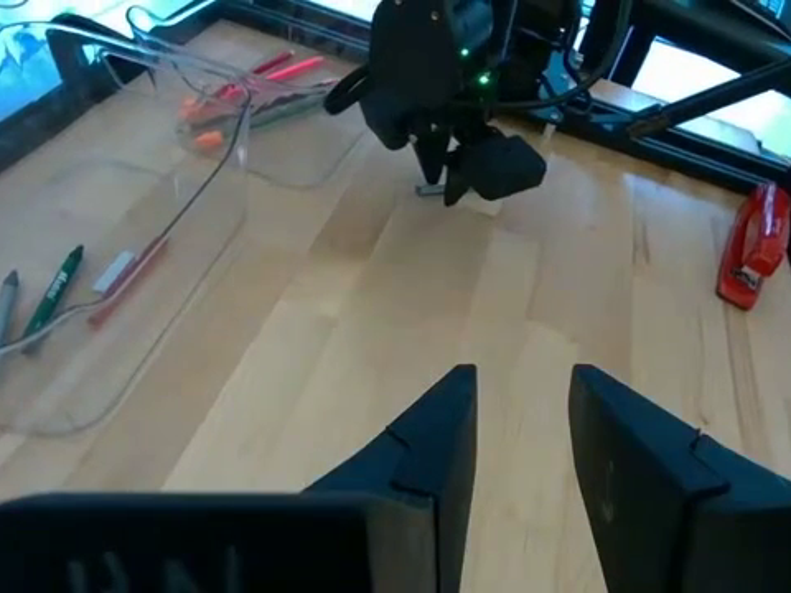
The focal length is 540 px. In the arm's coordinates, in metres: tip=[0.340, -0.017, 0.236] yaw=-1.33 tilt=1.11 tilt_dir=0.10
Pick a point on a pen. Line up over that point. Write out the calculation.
Pen: at (63, 279)
Spot straight below the gripper: below the picture
Gap right in the picture ≈ -0.245 m
Gap up in the picture ≈ 0.202 m
Picture right, in the arm's axes = (cos(yaw), sin(yaw)) = (cos(-1.33), sin(-1.33)) = (0.238, -0.971)
Picture up, in the arm's axes = (-sin(yaw), cos(yaw)) = (0.971, 0.238)
Move = gap right · picture right + gap up · picture up = -0.245 · (0.238, -0.971) + 0.202 · (0.971, 0.238) = (0.138, 0.286) m
New position = tip + move = (0.340, -0.017) + (0.138, 0.286) = (0.478, 0.269) m
Length of the move = √(0.138² + 0.286²) = 0.318 m
Lined up before moving (within 0.02 m)? 0.318 ≥ 0.02, so no
